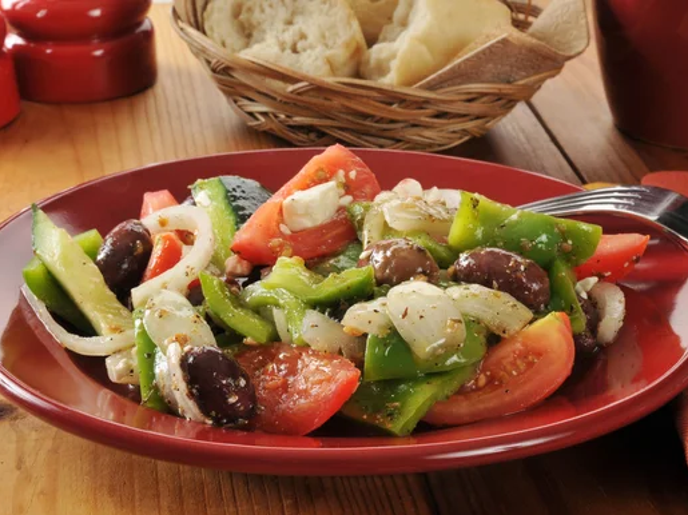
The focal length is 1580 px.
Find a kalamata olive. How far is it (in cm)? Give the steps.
Pixel: (504, 275)
Opposite edges: (457, 259), (548, 290)
Span in pixels = √((548 − 457)² + (290 − 259)²) = 96 px
True span ≈ 2.6 cm
Distance = focal length × true span ÷ span in pixels = 1580 × 2.6 ÷ 96 = 42.8 cm
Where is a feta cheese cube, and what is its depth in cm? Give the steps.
Pixel: (311, 207)
Opposite edges: (285, 220), (338, 192)
Span in pixels = √((338 − 285)² + (220 − 192)²) = 60 px
True span ≈ 1.8 cm
Distance = focal length × true span ÷ span in pixels = 1580 × 1.8 ÷ 60 = 47.4 cm
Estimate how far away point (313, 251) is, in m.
0.461
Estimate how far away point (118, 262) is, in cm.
45.5
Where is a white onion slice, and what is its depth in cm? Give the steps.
Pixel: (76, 339)
Opposite edges: (20, 290), (131, 347)
Span in pixels = √((131 − 20)² + (347 − 290)²) = 125 px
True span ≈ 3.4 cm
Distance = focal length × true span ÷ span in pixels = 1580 × 3.4 ÷ 125 = 43.0 cm
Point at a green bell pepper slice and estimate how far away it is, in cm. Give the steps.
Pixel: (521, 232)
Opposite edges: (454, 219), (596, 246)
Span in pixels = √((596 − 454)² + (246 − 219)²) = 145 px
True span ≈ 4.0 cm
Distance = focal length × true span ÷ span in pixels = 1580 × 4.0 ÷ 145 = 43.6 cm
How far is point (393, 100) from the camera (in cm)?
59.8
